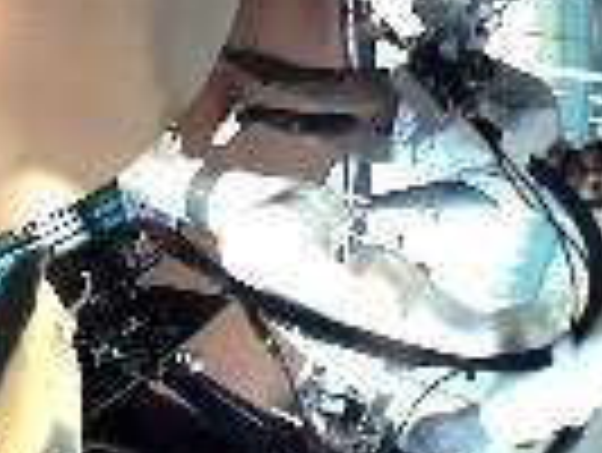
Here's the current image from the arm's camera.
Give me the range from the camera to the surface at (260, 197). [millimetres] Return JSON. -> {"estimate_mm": 416}
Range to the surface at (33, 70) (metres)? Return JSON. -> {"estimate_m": 0.239}
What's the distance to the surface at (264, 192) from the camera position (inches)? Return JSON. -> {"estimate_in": 16.7}
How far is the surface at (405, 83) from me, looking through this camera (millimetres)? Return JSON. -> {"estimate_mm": 278}
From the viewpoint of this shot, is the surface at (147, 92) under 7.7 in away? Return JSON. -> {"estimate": false}
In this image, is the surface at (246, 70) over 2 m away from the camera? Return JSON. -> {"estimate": false}
